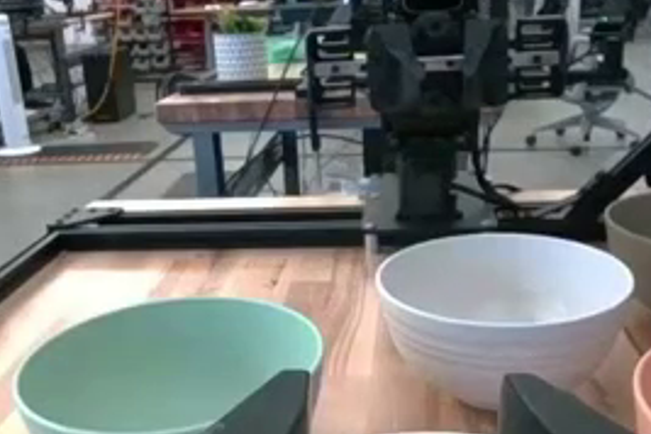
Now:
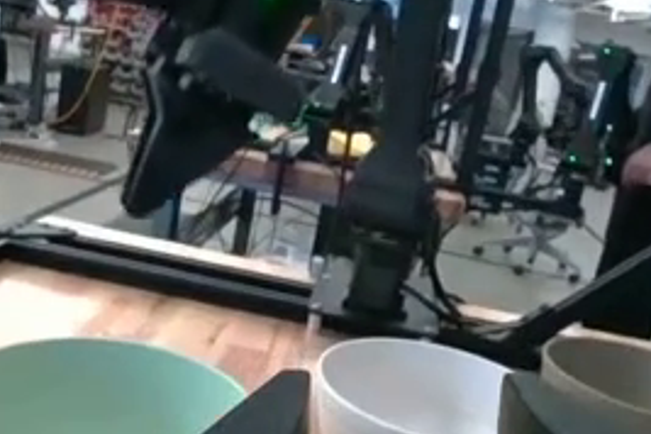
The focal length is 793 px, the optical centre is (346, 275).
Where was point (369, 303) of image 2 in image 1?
[422, 211]
